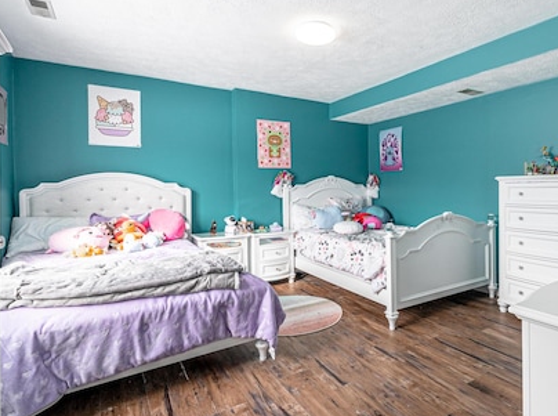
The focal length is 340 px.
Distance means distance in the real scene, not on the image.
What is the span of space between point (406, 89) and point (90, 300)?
3.43m

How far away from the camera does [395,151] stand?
15.7 ft

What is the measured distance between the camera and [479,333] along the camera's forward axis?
264cm

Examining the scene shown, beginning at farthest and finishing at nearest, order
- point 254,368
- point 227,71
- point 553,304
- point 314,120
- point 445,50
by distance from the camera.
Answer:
1. point 314,120
2. point 227,71
3. point 445,50
4. point 254,368
5. point 553,304

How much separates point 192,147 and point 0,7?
80.9 inches

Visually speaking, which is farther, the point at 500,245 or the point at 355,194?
the point at 355,194

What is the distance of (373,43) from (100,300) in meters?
2.76

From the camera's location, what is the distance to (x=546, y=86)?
3.08 metres

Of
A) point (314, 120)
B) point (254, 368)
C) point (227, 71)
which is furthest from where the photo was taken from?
point (314, 120)

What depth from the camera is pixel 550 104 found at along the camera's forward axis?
3058mm

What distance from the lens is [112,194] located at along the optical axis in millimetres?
3692

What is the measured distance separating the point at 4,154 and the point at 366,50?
10.9ft

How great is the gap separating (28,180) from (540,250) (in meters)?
4.78

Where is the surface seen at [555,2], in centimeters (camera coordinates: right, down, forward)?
(184, -137, 212)

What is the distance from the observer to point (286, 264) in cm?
417

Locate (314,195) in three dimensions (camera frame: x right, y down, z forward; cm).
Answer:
(51, -18, 471)

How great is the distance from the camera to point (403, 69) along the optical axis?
11.4 ft

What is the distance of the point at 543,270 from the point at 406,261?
117cm

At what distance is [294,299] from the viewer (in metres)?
3.52

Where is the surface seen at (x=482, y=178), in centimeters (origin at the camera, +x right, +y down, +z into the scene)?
(230, -33, 369)

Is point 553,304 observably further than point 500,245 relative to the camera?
No

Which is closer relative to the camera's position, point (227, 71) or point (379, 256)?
point (379, 256)

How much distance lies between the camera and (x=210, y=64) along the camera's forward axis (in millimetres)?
3364
